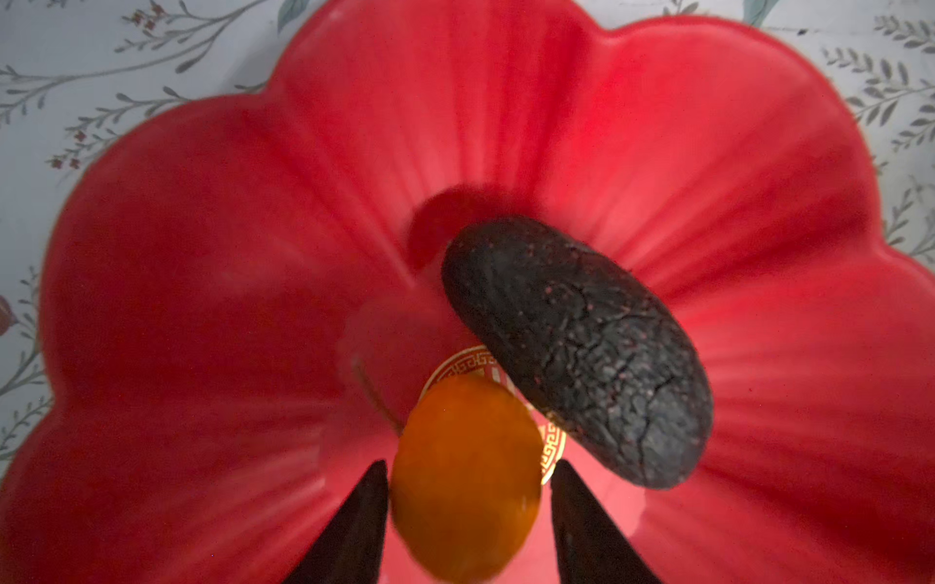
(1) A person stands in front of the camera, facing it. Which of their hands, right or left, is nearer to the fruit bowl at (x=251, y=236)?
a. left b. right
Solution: b.
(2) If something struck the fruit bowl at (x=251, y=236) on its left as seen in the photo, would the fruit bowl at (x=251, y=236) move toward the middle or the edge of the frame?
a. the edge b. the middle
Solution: b.
